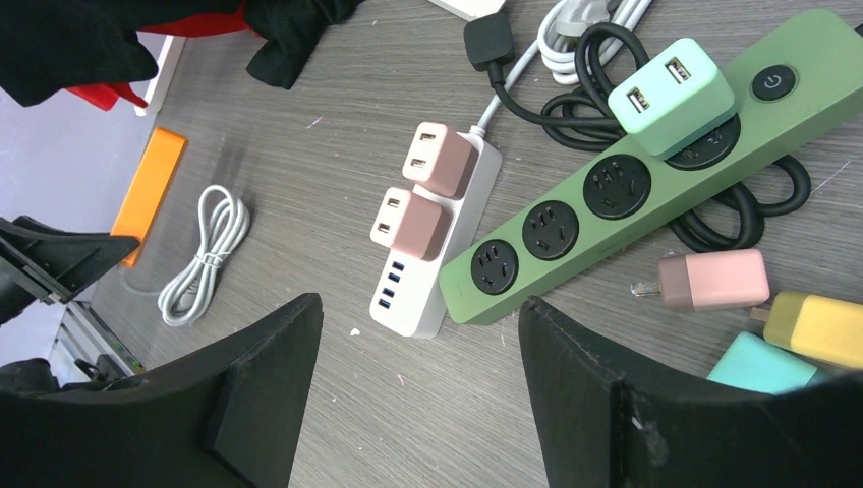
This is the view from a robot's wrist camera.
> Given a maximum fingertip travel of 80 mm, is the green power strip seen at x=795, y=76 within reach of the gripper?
No.
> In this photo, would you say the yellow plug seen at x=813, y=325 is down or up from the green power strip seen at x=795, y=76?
Down.
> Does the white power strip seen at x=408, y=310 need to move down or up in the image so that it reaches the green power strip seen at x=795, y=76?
Up.
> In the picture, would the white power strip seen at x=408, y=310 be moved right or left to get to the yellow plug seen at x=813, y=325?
Right.
